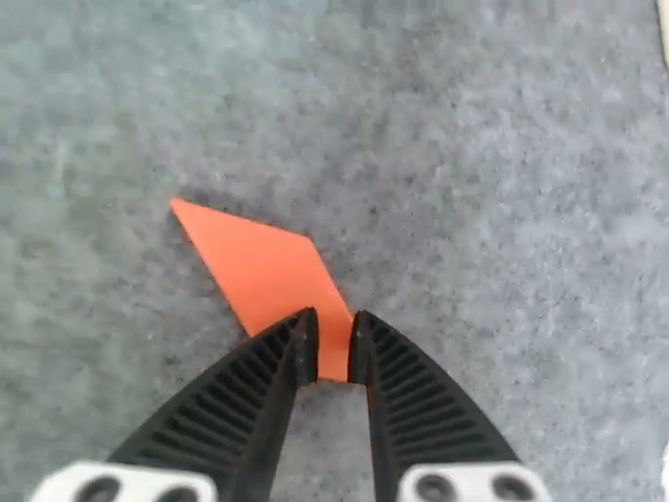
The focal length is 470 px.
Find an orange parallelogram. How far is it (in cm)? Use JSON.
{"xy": [268, 274], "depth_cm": 13.1}
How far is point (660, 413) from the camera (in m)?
0.19
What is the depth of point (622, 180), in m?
0.18
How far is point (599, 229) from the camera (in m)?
0.18
